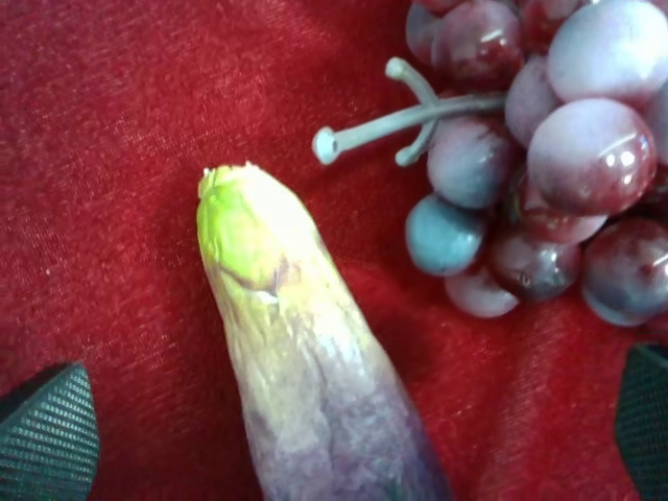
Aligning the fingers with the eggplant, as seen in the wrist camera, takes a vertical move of 0.3 in down.
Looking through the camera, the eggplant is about 4.8 in away.
